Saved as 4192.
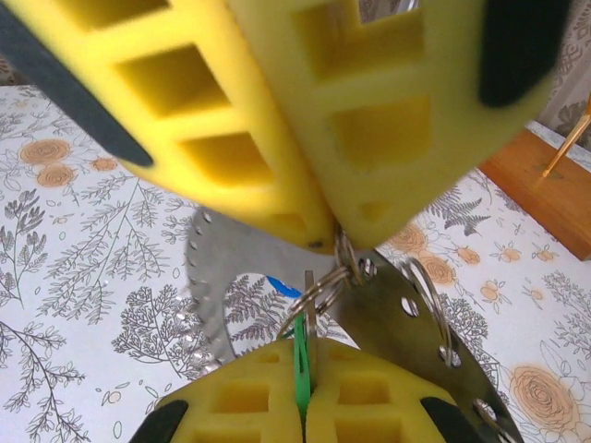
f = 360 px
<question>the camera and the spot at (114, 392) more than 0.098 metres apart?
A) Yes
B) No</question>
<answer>A) Yes</answer>
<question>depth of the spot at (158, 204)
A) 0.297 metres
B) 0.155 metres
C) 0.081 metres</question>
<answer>A) 0.297 metres</answer>
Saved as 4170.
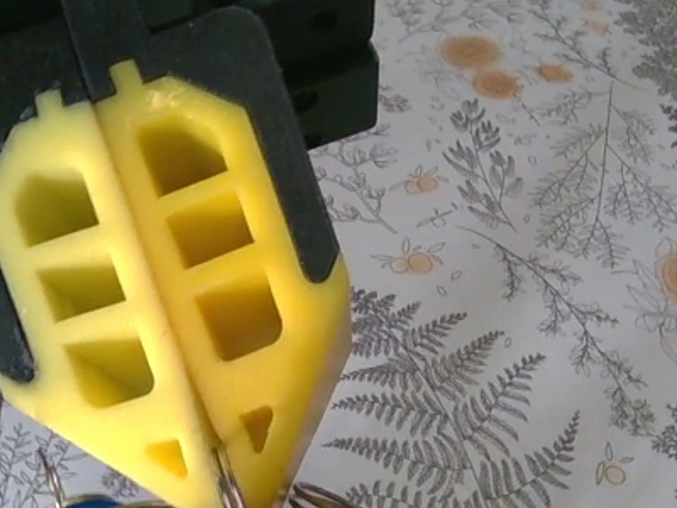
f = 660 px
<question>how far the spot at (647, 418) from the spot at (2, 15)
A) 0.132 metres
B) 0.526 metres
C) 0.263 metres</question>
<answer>C) 0.263 metres</answer>
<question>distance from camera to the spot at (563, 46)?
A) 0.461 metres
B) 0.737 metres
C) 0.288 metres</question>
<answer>A) 0.461 metres</answer>
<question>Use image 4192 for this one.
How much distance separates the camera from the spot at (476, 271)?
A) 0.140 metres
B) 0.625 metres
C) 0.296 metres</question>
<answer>C) 0.296 metres</answer>
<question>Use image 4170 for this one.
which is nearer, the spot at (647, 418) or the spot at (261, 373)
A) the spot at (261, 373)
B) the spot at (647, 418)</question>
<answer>A) the spot at (261, 373)</answer>
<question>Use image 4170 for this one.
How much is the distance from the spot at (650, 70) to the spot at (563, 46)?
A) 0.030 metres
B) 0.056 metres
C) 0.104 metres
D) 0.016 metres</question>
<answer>B) 0.056 metres</answer>
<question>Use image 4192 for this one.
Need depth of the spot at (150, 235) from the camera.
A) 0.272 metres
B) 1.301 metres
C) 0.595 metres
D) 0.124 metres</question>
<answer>A) 0.272 metres</answer>
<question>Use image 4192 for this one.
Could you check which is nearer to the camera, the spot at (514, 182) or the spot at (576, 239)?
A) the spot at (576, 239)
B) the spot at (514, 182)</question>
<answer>A) the spot at (576, 239)</answer>
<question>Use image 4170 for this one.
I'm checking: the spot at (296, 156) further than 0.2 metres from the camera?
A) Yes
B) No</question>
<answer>B) No</answer>
